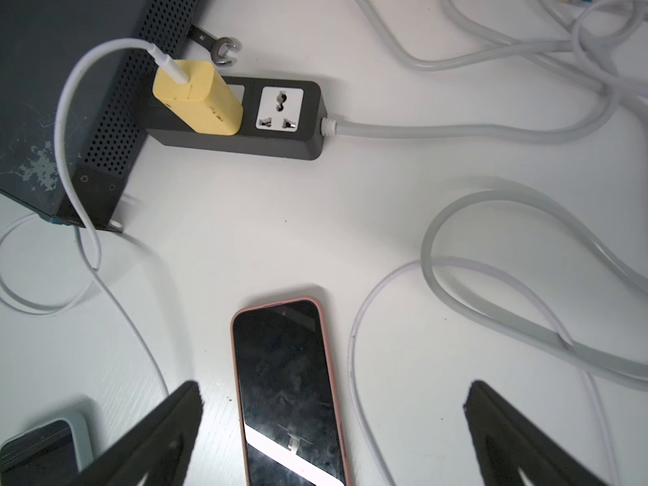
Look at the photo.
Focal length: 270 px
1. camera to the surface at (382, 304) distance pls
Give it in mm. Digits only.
212
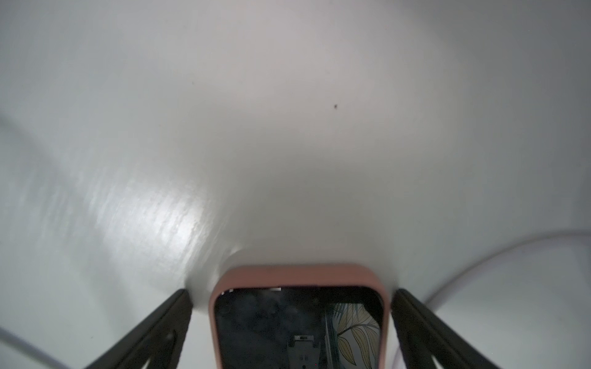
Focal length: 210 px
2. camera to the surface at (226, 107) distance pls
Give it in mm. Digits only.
75
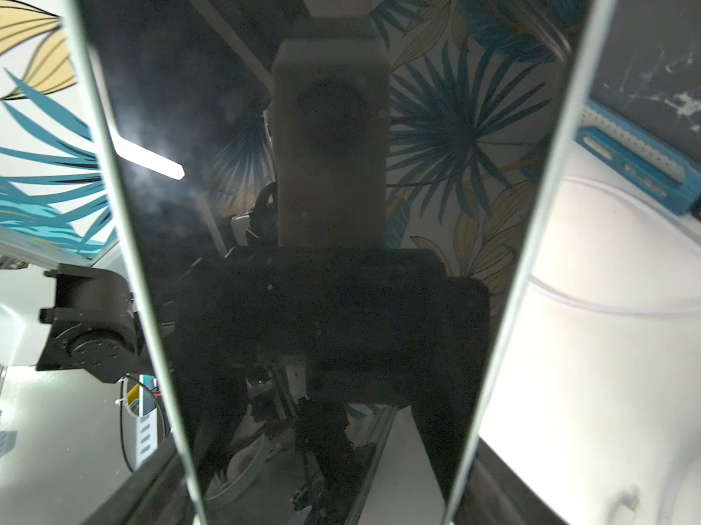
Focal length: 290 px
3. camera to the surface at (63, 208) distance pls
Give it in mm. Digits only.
470
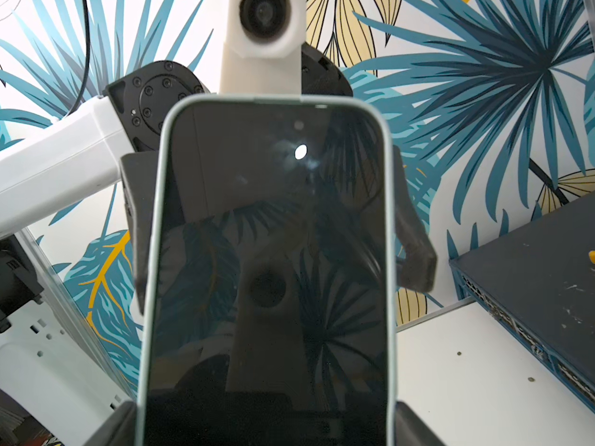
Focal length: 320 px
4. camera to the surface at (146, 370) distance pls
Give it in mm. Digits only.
89
